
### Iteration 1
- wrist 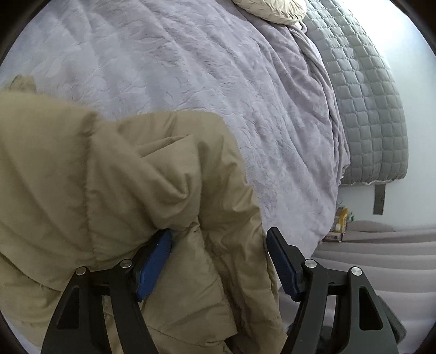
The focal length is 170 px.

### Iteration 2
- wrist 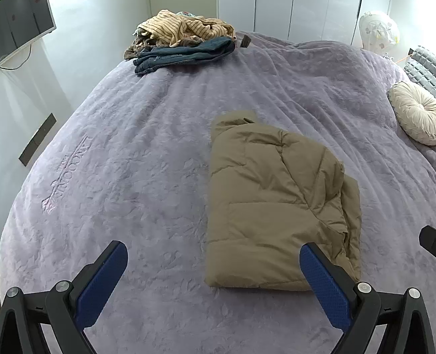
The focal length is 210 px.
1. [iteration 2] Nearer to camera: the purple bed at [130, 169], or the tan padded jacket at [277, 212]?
The tan padded jacket is nearer.
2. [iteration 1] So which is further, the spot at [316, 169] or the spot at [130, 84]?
The spot at [316, 169] sits farther back.
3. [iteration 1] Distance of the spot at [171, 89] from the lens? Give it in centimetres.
I'd estimate 20.2 centimeters.
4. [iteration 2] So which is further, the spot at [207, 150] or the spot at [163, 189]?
The farther one is the spot at [207, 150].
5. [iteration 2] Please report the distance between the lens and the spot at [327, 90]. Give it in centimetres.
68.0 centimeters from the camera.
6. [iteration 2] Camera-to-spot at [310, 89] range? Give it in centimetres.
Depth: 69.3 centimeters.
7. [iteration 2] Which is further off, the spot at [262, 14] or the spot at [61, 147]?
The spot at [262, 14], it's more distant.
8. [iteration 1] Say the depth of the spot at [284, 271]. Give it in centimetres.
7.9 centimeters or so.
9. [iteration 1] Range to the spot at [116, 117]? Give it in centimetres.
Its depth is about 15.9 centimeters.
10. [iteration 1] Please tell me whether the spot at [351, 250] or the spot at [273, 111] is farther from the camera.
The farther one is the spot at [351, 250].
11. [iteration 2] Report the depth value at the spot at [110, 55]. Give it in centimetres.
Its depth is about 153.0 centimeters.
